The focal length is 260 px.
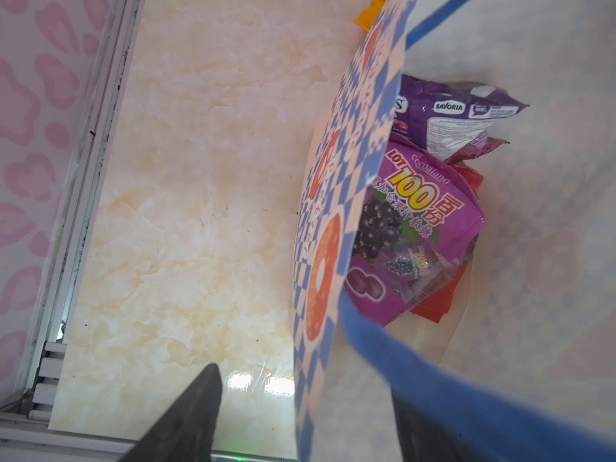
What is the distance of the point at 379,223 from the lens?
244mm

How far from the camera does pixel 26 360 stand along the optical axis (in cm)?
34.5

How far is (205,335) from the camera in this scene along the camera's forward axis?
13.08 inches

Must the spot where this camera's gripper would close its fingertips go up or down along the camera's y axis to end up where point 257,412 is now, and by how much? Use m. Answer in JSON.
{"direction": "down", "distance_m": 0.161}

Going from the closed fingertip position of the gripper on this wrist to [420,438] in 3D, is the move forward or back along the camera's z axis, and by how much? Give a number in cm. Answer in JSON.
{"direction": "back", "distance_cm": 2.2}

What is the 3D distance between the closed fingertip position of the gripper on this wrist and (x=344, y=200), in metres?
0.064

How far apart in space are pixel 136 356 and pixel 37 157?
282 mm

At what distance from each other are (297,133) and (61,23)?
351mm

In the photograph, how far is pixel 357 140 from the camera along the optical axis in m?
0.108

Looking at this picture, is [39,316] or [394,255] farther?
[39,316]

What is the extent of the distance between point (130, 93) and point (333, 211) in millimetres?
412

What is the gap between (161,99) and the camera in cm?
37.1

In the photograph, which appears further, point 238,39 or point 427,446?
point 238,39

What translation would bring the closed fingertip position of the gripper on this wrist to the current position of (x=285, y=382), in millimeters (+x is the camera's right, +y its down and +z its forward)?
(-27, 129, 234)

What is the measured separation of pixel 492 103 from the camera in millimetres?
195

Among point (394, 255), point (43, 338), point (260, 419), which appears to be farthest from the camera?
point (43, 338)

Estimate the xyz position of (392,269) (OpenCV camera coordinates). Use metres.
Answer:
(0.080, 0.034, 0.245)

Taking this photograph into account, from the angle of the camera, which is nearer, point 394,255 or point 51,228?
point 394,255

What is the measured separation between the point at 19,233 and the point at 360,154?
1.522 feet

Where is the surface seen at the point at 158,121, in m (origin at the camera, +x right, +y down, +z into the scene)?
(-0.212, -0.146, 0.367)

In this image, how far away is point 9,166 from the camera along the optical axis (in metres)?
0.313

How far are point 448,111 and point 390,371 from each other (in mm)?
200

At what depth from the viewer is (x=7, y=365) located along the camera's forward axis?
340 mm

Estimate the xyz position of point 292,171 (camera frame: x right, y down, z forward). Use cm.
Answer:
(-2.2, -7.9, 36.6)

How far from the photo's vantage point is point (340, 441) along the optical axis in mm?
322

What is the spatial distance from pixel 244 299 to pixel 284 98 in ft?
0.895

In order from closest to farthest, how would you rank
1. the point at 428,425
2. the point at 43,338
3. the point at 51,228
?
the point at 428,425, the point at 43,338, the point at 51,228
